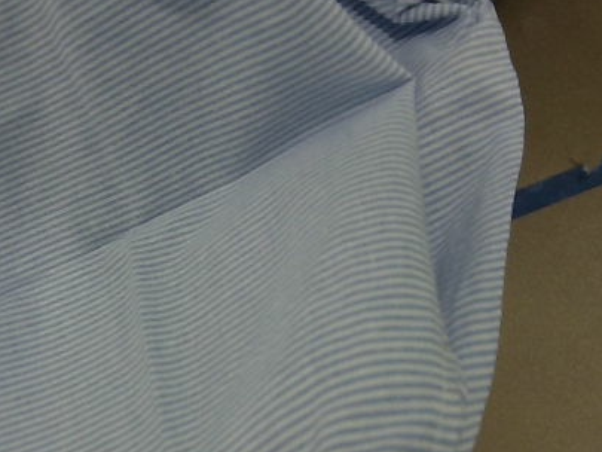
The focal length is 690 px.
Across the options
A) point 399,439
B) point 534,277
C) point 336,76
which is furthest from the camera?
point 534,277

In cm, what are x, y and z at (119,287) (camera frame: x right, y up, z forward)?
(-5.9, -2.0, 22.2)

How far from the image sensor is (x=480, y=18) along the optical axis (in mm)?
220

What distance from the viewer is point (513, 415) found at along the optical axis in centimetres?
27.4

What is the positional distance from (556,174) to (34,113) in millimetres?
183

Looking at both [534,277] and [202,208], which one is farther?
[534,277]

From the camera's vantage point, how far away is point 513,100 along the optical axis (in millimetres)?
216

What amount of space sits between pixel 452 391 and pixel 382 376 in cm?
1.8

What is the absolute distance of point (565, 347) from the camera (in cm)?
26.8

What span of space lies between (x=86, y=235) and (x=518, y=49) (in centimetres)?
16.1

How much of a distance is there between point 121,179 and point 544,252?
15.6cm

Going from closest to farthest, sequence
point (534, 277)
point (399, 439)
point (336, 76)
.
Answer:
point (399, 439)
point (336, 76)
point (534, 277)

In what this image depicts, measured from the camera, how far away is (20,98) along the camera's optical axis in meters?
0.222

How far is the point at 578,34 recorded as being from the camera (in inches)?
9.62

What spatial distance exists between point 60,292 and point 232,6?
0.357 ft

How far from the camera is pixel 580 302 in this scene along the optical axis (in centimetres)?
26.4

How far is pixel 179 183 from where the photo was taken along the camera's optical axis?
0.734ft

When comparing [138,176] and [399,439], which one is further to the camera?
[138,176]

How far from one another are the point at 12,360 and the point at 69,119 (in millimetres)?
82

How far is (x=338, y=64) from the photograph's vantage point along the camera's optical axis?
8.27 inches

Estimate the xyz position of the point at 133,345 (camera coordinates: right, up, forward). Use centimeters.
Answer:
(-5.3, -3.8, 21.4)

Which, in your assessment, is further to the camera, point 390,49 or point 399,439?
point 390,49

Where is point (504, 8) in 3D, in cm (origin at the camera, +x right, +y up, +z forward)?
(6.9, 7.4, 24.3)
